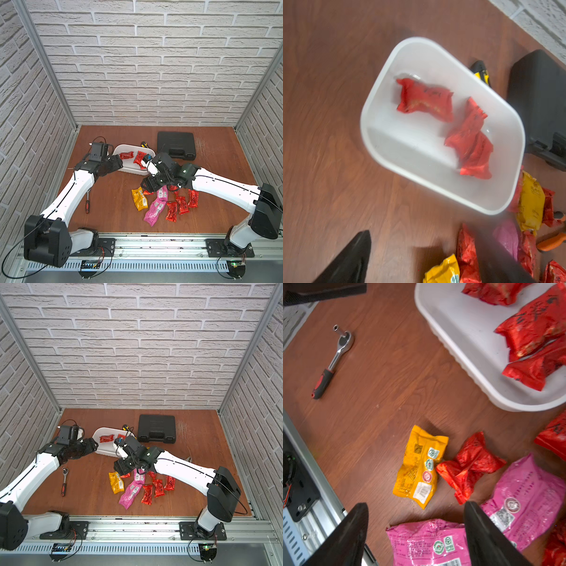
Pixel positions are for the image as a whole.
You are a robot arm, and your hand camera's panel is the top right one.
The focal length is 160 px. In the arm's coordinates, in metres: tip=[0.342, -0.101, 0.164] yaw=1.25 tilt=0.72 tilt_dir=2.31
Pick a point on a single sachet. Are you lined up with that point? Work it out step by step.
Single sachet: at (424, 98)
Going straight down, the gripper lands at: (383, 195)
Gap right in the image ≈ 0.044 m
Gap up in the image ≈ 0.130 m
Image right, in the arm's axes = (cos(yaw), sin(yaw)) = (cos(1.25), sin(1.25)) = (0.315, 0.949)
Image up, in the arm's axes = (-sin(yaw), cos(yaw)) = (-0.949, 0.315)
Move = gap right · image right + gap up · image up = 0.044 · (0.315, 0.949) + 0.130 · (-0.949, 0.315) = (-0.110, 0.083) m
Goal = tip + move = (0.342, -0.101) + (-0.110, 0.083) = (0.232, -0.018) m
Length of the move = √((-0.110)² + 0.083²) = 0.138 m
Lined up (within 0.02 m)? 0.138 ≥ 0.02, so no
